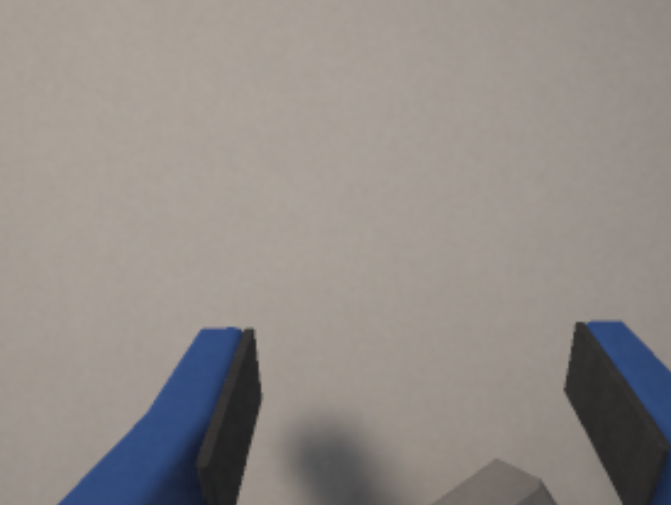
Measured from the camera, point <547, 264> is 128 millimeters away.
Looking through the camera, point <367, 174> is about 133 millimeters away.
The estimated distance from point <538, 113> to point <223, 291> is 88 millimeters.
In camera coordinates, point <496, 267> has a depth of 128 millimeters.
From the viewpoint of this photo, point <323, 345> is 125 millimeters away.
